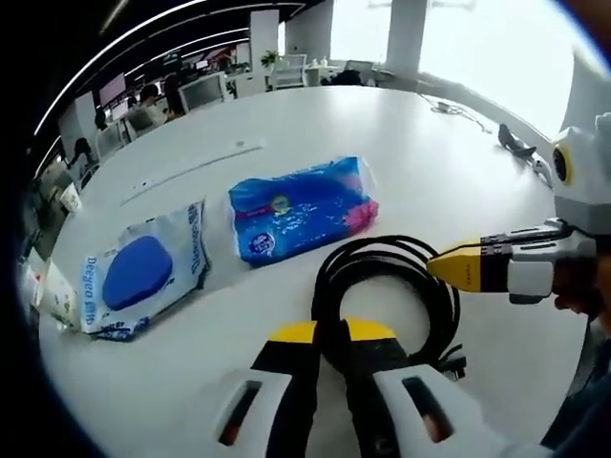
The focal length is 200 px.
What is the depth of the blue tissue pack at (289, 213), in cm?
18.7
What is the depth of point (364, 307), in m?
0.140
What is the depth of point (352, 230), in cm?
18.1
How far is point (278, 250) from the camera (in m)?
0.163
